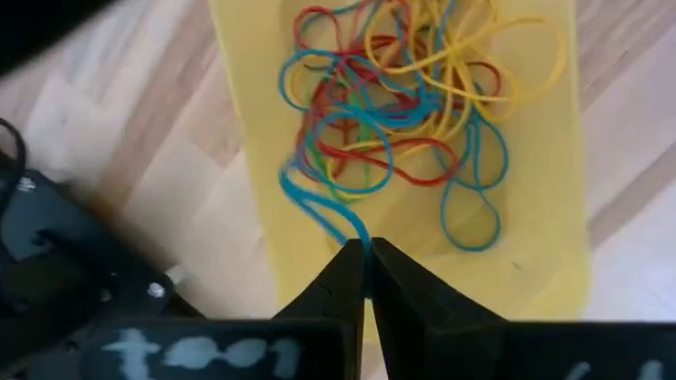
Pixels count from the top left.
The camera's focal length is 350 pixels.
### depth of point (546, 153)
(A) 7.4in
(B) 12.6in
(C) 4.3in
A

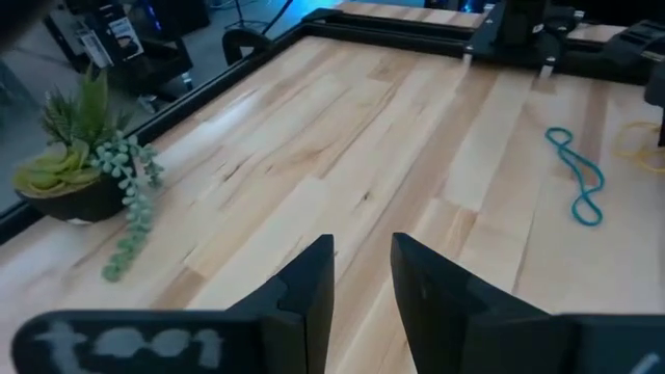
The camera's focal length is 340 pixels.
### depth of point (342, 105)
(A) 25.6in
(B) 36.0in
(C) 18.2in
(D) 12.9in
C

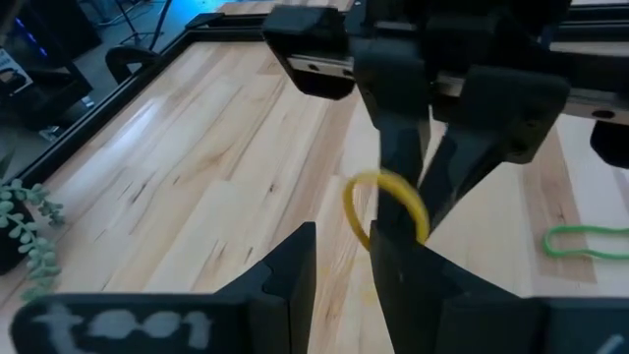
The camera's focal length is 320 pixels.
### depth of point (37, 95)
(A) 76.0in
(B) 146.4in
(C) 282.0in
A

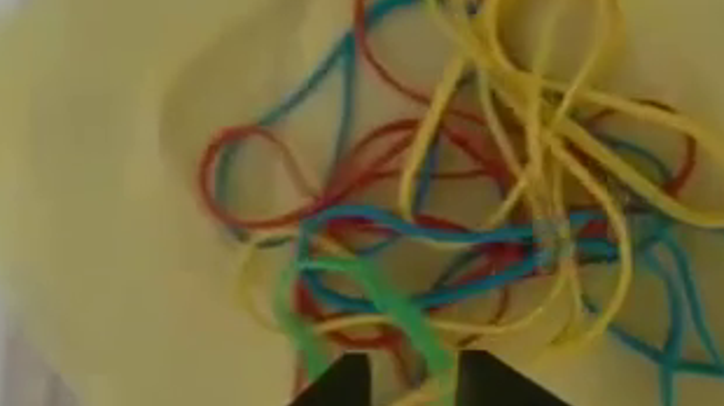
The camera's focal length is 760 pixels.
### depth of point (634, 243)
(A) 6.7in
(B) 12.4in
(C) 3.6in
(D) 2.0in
A

